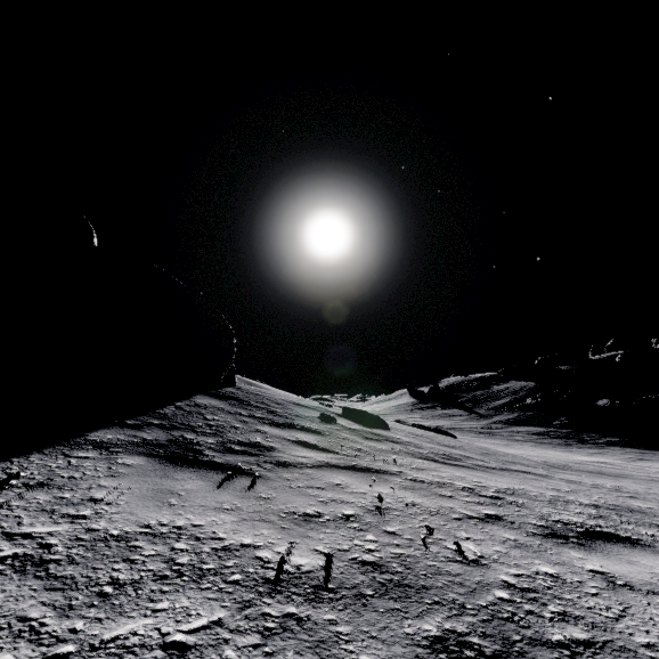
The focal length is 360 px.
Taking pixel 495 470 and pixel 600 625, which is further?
pixel 495 470

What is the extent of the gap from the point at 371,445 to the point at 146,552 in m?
4.81

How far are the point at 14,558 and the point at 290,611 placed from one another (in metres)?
1.19

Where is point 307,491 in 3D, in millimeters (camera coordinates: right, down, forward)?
(-177, 1362, 2979)

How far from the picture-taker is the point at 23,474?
7.90 feet

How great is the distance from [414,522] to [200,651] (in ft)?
5.82

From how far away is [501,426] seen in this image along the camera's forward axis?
3380cm

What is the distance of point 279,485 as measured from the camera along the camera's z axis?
3.08 metres

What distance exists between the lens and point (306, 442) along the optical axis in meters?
5.21

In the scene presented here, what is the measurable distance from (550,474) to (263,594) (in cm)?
714

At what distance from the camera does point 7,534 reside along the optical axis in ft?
5.73

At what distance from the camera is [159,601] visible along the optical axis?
1.38 metres

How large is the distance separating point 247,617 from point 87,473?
2088 mm

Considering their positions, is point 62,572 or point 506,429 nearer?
point 62,572

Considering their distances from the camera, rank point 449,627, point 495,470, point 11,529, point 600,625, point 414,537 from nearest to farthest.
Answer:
point 449,627 → point 600,625 → point 11,529 → point 414,537 → point 495,470

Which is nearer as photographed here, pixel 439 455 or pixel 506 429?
pixel 439 455

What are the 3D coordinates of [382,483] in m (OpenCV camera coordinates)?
(0.53, 1.55, 3.55)

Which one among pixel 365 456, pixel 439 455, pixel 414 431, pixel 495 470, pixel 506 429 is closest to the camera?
pixel 365 456

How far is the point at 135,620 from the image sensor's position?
49.5 inches

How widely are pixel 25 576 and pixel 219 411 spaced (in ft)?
15.2

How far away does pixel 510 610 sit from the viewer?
5.20ft

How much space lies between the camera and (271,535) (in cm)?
207

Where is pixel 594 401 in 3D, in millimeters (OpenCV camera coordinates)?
(25718, 7314, 34581)
